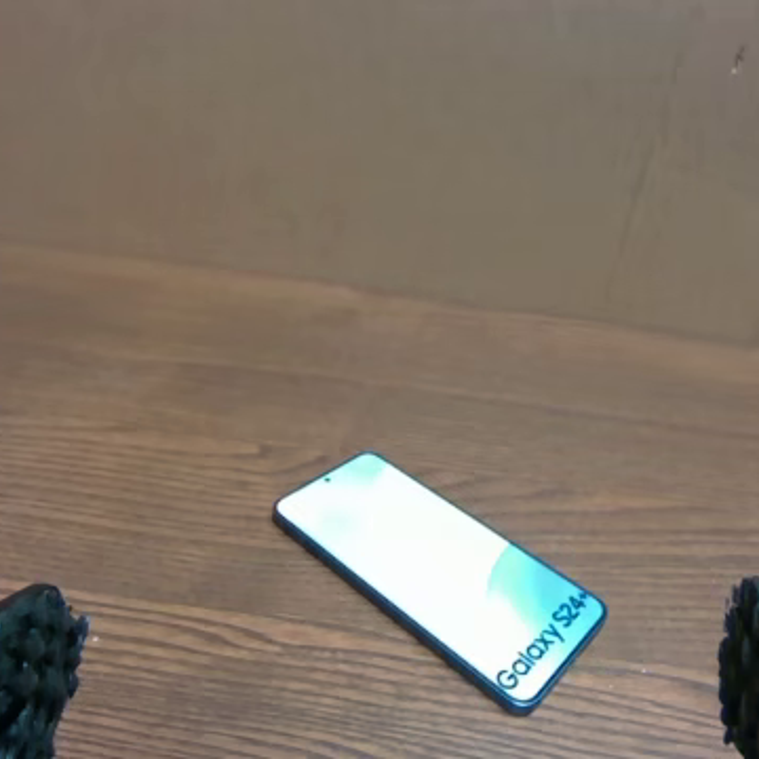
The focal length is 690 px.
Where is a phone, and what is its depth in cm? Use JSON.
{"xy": [464, 589], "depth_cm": 31.5}
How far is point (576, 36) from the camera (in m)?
0.52
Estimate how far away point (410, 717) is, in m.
0.27
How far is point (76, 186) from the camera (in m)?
0.60
